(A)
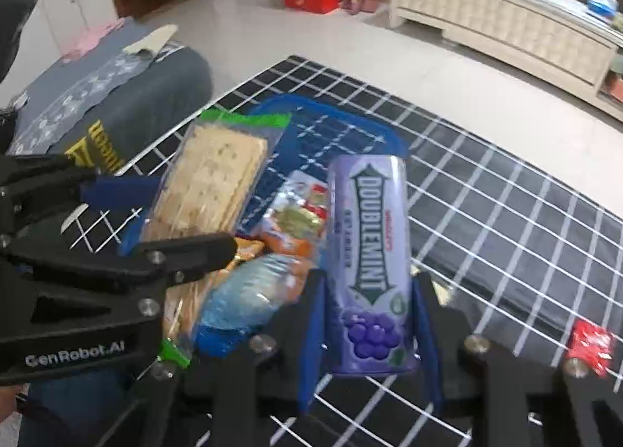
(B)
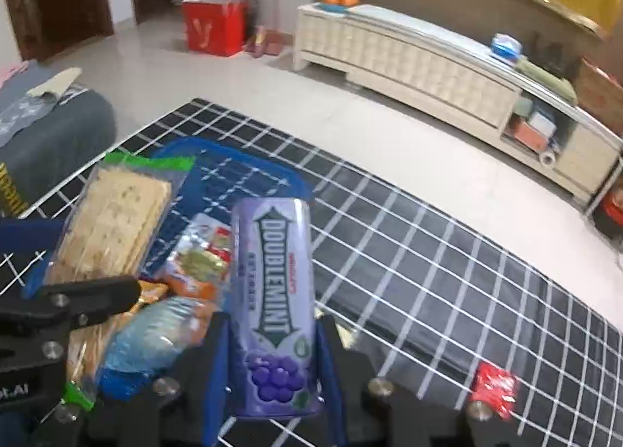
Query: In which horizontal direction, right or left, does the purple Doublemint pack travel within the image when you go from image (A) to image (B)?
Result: left
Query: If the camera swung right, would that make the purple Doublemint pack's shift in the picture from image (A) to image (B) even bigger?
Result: yes
